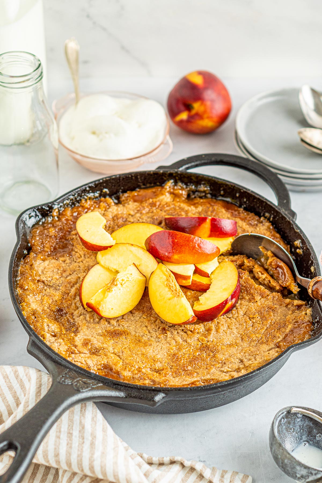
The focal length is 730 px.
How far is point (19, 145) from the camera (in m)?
0.749
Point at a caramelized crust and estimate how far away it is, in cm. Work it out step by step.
Pixel: (141, 325)
Edge pixels: (20, 275), (310, 333)
Apparent size = sqrt((310 - 20)^2 + (333 - 275)^2) = 296 px
Physical size ≈ 25.9 cm
Depth = focal length * physical size / apparent size = 730 * 25.9 / 296 = 63.9 cm
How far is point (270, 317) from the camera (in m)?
0.642
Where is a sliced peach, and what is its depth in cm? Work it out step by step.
Pixel: (180, 247)
Edge pixels: (145, 242), (218, 253)
Apparent size = sqrt((218 - 145)^2 + (253 - 242)^2) = 74 px
Physical size ≈ 6.6 cm
Depth = focal length * physical size / apparent size = 730 * 6.6 / 74 = 65.1 cm
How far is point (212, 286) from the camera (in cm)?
64.8
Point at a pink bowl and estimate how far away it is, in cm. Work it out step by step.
Pixel: (112, 163)
Edge pixels: (54, 116), (161, 160)
Apparent size = sqrt((161 - 54)^2 + (160 - 116)^2) = 116 px
Physical size ≈ 12.6 cm
Depth = focal length * physical size / apparent size = 730 * 12.6 / 116 = 79.3 cm
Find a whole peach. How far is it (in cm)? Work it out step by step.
Pixel: (199, 103)
Edge pixels: (174, 123), (223, 84)
Apparent size = sqrt((223 - 174)^2 + (123 - 84)^2) = 63 px
Physical size ≈ 7.1 cm
Depth = focal length * physical size / apparent size = 730 * 7.1 / 63 = 82.3 cm
